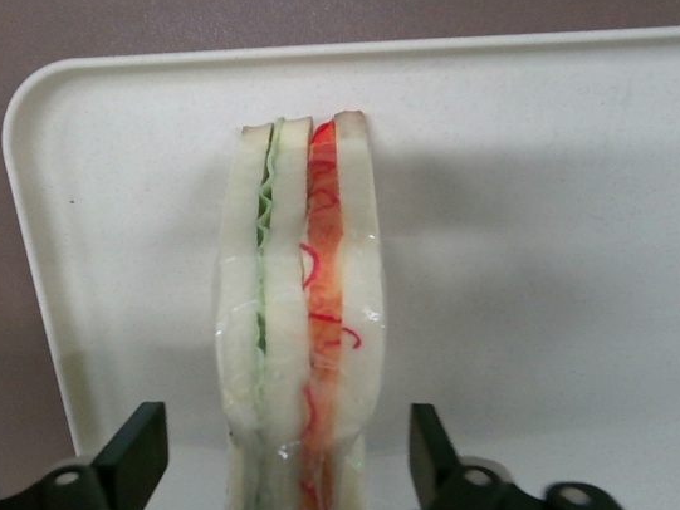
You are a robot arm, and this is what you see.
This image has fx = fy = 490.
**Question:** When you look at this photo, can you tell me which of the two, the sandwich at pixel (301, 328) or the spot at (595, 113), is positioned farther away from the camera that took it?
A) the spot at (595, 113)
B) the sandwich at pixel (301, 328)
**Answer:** A)

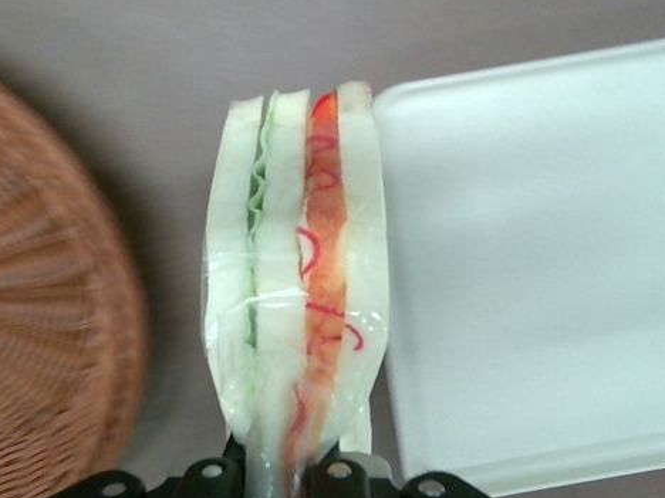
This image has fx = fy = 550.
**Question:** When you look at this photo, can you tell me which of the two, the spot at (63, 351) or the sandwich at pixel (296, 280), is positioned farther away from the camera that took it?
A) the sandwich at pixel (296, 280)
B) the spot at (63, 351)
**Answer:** B)

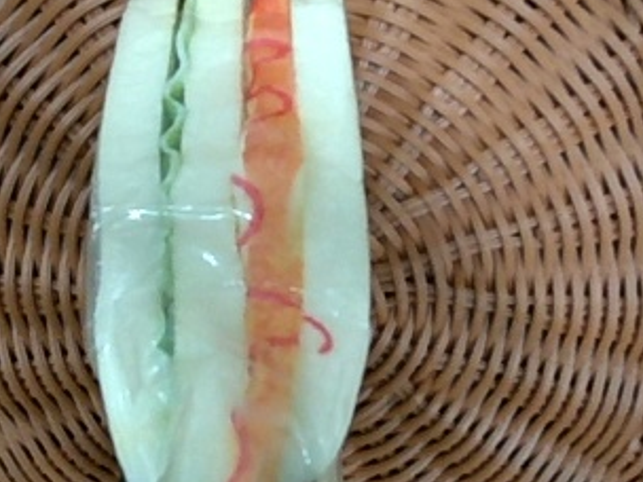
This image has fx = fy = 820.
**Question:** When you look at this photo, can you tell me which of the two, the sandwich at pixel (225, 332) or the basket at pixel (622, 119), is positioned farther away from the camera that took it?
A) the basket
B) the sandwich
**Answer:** A)

